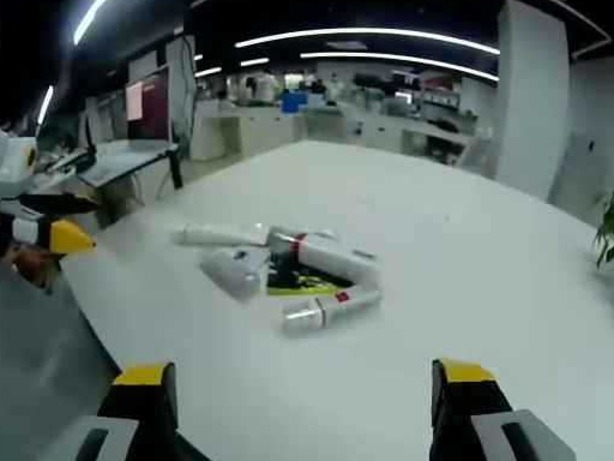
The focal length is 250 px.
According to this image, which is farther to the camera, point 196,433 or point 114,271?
point 114,271

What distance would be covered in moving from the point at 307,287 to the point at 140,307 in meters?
0.247

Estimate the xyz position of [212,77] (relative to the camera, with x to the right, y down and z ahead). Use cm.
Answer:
(-189.5, -319.2, 429.5)

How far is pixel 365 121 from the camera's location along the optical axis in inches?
90.10

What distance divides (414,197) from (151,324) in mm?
647

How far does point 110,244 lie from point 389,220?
24.25 inches

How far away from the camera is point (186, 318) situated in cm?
29.0

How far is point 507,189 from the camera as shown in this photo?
2.668 ft

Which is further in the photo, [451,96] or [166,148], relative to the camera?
[451,96]

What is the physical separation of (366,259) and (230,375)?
22.5cm

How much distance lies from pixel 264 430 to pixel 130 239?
478mm

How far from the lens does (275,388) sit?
0.712 feet

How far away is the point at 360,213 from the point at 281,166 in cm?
41.0

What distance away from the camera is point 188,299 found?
32.0 centimetres

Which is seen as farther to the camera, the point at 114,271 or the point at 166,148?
the point at 166,148

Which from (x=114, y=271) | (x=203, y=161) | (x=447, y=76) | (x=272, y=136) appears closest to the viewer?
(x=114, y=271)

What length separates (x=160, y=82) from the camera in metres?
0.542

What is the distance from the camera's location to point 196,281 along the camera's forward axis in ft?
1.160

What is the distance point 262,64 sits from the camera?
4.438 m

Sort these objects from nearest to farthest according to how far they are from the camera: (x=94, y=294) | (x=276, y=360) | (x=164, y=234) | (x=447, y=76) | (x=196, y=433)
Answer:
1. (x=196, y=433)
2. (x=276, y=360)
3. (x=94, y=294)
4. (x=164, y=234)
5. (x=447, y=76)

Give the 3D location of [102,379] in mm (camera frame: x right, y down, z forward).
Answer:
(-252, 175, 193)

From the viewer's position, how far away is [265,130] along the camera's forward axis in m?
2.782

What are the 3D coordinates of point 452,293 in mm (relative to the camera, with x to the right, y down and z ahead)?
(220, 90, 330)
